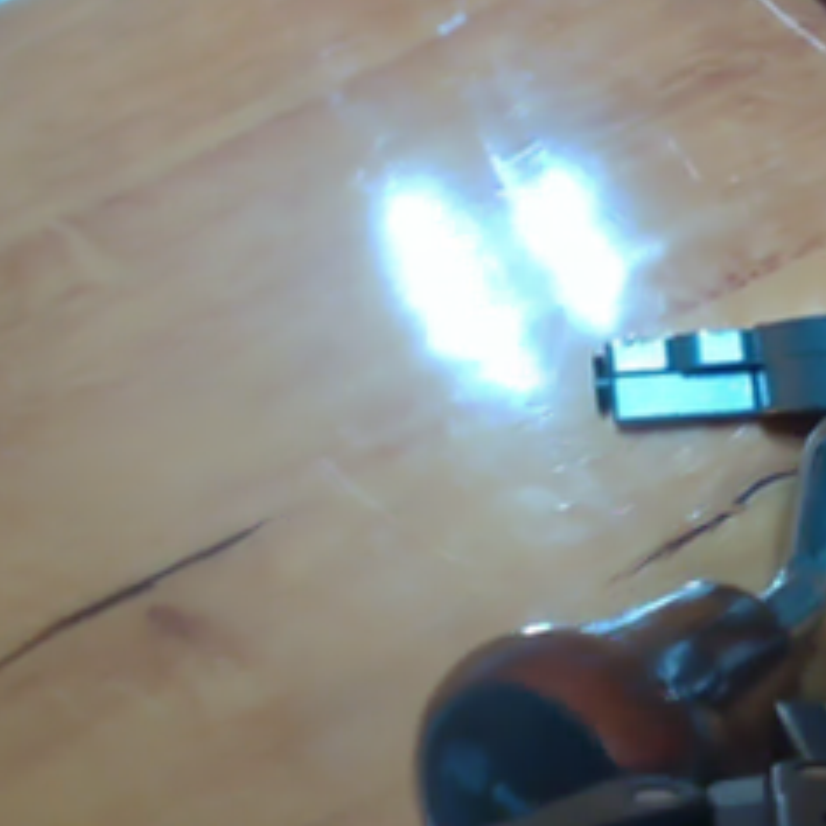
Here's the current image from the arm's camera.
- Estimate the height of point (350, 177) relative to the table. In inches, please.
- 0 in.
